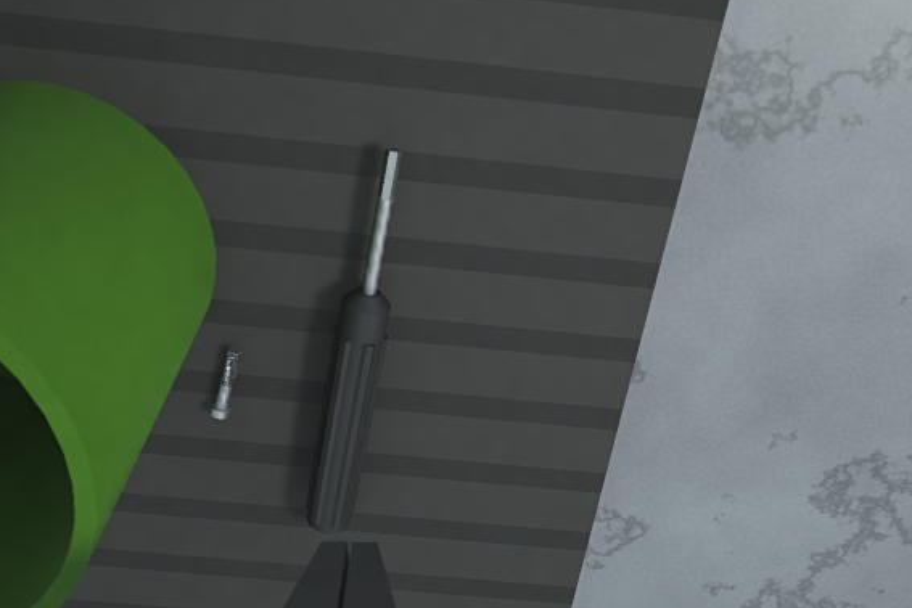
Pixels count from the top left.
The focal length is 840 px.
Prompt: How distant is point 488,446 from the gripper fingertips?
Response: 8.9 cm

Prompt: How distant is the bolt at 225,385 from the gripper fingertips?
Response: 8.2 cm

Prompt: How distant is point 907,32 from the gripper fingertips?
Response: 14.4 cm

